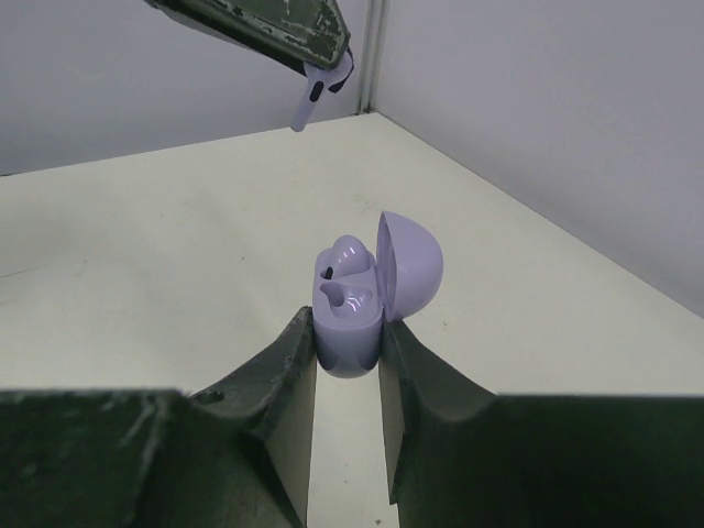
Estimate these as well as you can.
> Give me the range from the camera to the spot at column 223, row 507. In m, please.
Maybe 0.049 m.
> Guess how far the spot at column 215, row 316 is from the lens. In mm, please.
Around 421 mm.
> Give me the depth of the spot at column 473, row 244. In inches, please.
Its depth is about 22.1 in.
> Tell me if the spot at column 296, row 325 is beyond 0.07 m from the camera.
Yep
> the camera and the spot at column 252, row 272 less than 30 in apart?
Yep
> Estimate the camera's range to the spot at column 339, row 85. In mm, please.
About 155 mm from the camera.
